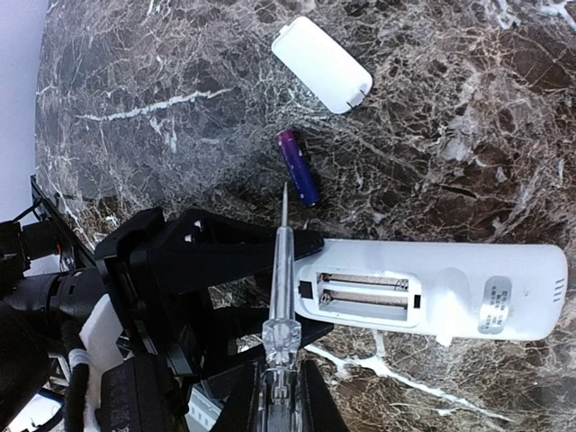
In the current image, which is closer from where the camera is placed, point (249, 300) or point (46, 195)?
point (249, 300)

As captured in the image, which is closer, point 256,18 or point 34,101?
point 256,18

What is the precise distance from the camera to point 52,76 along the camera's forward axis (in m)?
0.37

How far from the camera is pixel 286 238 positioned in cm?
11.1

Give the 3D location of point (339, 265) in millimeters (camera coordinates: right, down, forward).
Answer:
(28, 23, 139)

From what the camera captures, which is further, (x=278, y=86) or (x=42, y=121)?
(x=42, y=121)

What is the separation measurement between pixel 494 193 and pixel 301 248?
3.77 inches

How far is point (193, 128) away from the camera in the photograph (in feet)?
0.69

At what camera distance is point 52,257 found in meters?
0.50

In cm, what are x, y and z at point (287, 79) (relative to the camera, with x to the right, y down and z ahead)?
(0.5, -7.7, 16.2)

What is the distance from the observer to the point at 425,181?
0.14 m

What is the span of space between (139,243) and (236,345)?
83mm

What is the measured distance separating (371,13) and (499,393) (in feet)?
0.73

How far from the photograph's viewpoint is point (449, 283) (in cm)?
11.1

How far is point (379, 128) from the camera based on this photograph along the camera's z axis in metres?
0.14

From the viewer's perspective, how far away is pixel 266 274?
0.20 m

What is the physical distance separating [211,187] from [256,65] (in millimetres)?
89

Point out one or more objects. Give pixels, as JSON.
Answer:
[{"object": "clear-handled probe", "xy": [280, 271]}]
